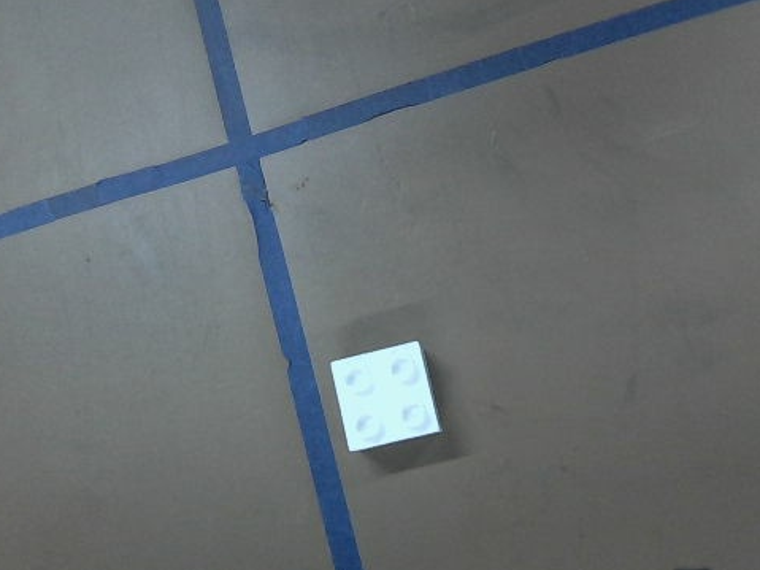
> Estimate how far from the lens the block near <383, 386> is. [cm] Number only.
25.2
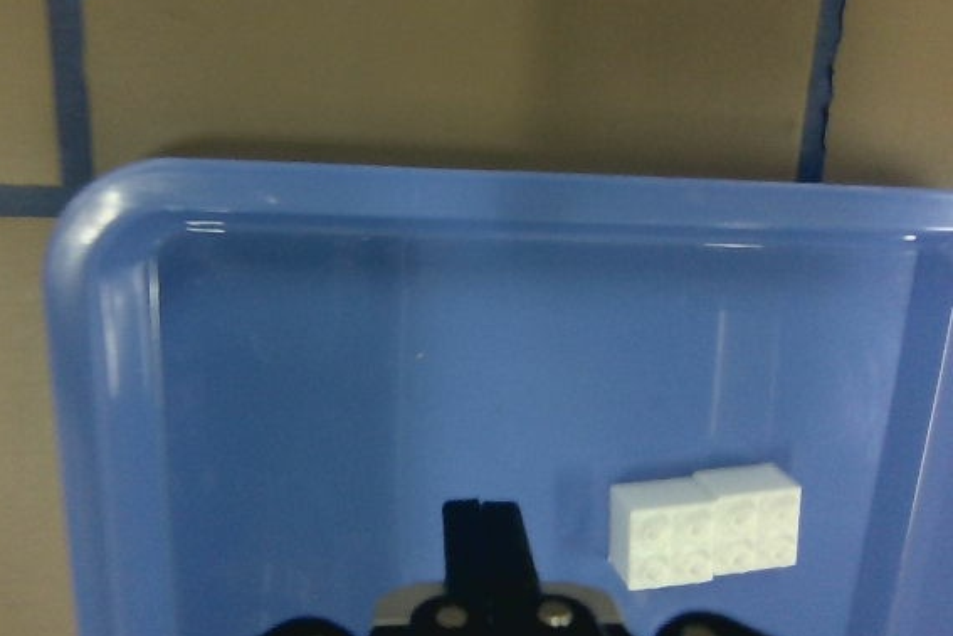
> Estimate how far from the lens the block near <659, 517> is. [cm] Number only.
27.3
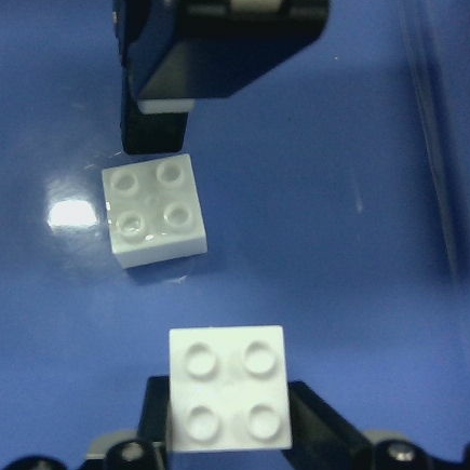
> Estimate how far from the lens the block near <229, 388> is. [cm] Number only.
13.4
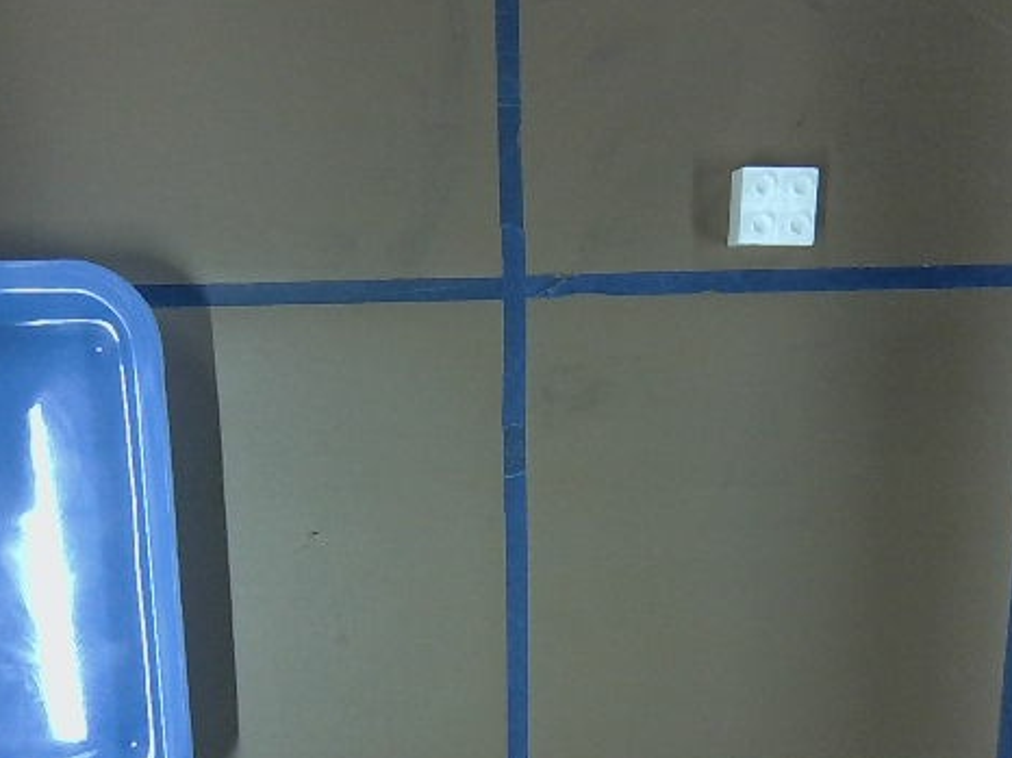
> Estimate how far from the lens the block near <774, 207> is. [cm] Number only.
42.2
